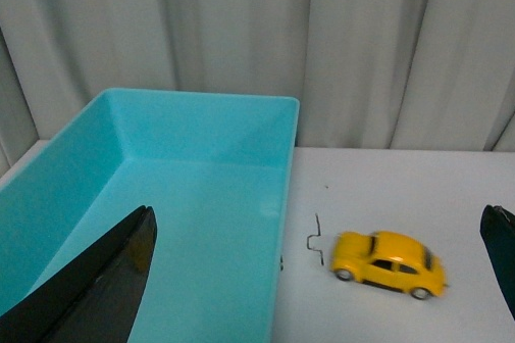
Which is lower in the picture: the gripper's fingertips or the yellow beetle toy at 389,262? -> the yellow beetle toy at 389,262
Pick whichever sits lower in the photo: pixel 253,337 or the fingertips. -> pixel 253,337
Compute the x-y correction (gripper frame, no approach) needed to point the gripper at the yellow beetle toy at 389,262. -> right 0.095 m, then down 0.226 m
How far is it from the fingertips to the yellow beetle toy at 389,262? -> 0.304 m
